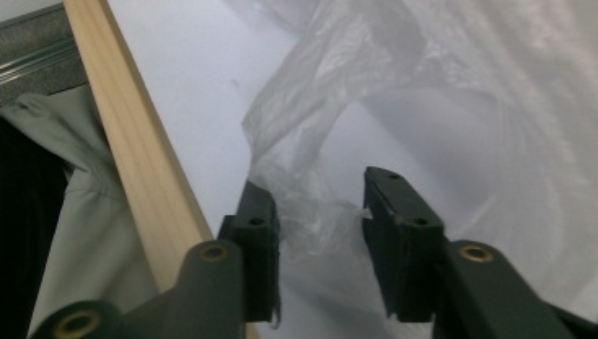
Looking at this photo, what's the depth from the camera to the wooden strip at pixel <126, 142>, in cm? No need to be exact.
16cm, roughly.

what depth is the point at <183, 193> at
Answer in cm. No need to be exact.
I'd estimate 14cm.

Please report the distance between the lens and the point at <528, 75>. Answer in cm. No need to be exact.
Estimated at 17cm.

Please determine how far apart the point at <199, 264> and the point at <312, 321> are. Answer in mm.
Roughly 51mm in a straight line.

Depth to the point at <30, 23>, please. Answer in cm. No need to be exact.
Roughly 135cm from the viewpoint.

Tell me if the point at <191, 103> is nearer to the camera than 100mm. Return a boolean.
false

